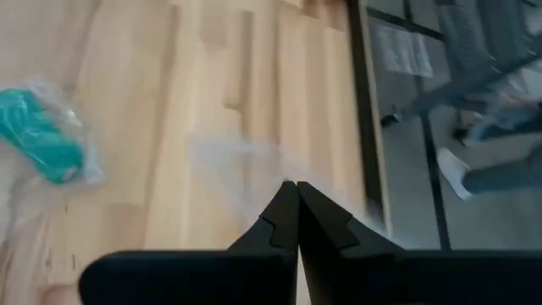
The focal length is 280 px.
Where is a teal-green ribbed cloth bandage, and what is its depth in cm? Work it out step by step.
Location: (29, 130)
Opposite edges: (20, 151), (52, 120)
Apparent size = sqrt((52 - 20)^2 + (151 - 120)^2) = 45 px
True size ≈ 4.6 cm
Distance from the camera = focal length * true size / apparent size = 280 * 4.6 / 45 = 28.6 cm
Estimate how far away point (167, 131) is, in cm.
36.2
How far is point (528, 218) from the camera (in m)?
1.79
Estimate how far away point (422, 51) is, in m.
1.87
